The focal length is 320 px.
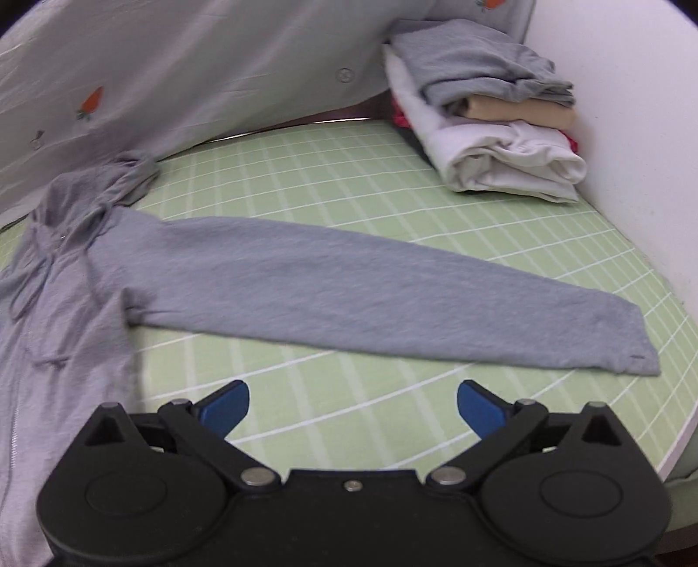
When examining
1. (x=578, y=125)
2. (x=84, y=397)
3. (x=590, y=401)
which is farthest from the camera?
(x=578, y=125)

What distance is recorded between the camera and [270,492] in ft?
0.17

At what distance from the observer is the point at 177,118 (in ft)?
1.30

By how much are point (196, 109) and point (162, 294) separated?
1.095ft

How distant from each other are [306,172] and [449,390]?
1.064ft

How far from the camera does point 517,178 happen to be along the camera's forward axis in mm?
368

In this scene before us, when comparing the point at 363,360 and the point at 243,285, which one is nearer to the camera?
the point at 363,360

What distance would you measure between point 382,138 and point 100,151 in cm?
48.6

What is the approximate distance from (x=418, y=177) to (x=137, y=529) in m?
0.44

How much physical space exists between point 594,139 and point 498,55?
226 millimetres

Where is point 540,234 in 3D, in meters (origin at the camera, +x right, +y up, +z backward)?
(0.226, 0.084, -0.347)

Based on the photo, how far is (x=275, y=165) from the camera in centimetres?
41.3

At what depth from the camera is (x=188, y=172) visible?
40.6 centimetres

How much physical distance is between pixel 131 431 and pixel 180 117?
0.52 metres

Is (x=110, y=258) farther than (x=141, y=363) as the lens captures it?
Yes

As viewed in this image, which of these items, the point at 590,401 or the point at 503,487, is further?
the point at 590,401

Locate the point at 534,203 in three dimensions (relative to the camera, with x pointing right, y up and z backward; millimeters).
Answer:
(251, 139, -394)

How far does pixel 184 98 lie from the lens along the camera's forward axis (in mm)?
371

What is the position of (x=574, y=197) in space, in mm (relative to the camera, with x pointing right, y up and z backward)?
(326, 158, -388)

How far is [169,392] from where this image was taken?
7.95 inches

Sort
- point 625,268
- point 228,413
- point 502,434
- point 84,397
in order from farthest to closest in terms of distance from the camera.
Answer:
point 625,268
point 84,397
point 228,413
point 502,434

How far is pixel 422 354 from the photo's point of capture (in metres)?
0.23

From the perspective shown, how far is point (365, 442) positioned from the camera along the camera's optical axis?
0.19 metres
